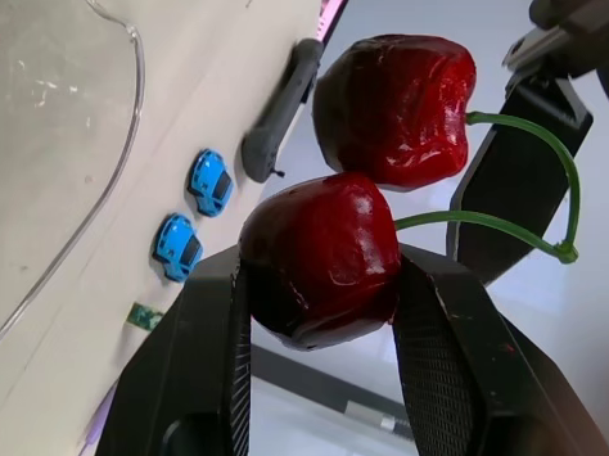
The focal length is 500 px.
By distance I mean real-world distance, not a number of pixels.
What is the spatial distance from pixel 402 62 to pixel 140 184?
308mm

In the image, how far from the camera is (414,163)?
0.304 feet

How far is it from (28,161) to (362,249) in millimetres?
204

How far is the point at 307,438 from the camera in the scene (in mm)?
792

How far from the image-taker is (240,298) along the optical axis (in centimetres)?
8.1

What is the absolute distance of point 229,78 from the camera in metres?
0.474

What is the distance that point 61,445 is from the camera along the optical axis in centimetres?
38.8

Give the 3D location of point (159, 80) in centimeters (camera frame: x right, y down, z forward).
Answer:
(-9.9, -10.1, 33.6)

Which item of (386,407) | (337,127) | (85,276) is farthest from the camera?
(386,407)

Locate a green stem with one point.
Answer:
(574,186)

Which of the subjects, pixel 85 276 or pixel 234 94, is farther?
pixel 234 94

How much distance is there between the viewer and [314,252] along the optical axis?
85 mm

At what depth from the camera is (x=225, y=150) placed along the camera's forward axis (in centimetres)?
55.0

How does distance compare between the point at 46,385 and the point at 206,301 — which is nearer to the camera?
the point at 206,301

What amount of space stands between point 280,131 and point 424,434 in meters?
0.560

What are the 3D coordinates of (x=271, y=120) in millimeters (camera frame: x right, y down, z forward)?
(-41, -133, 617)

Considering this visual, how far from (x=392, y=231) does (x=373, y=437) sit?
78.8 centimetres

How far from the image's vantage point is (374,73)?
0.094 m
